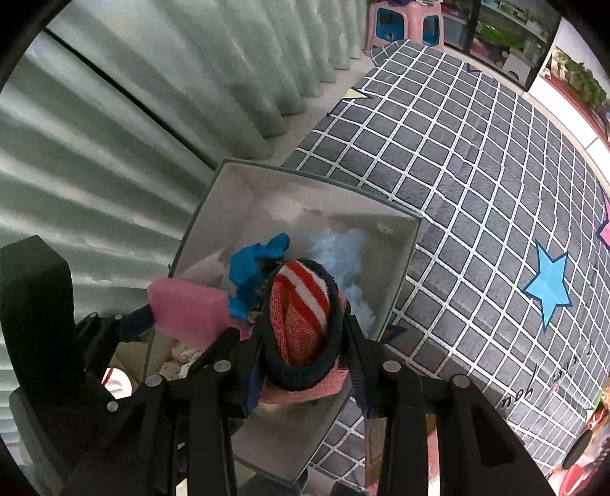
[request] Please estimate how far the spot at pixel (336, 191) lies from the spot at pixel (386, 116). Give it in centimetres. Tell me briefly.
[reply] Best guess: 19.6 cm.
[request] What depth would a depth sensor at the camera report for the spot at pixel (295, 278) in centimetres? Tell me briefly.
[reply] The camera is 10.8 cm from the spot at pixel (295, 278).
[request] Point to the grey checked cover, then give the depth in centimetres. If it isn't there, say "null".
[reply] (476, 198), 24.8 cm
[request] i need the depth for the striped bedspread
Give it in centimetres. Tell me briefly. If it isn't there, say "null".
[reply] null
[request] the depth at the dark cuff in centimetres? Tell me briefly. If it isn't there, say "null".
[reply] About 10.1 cm from the camera.
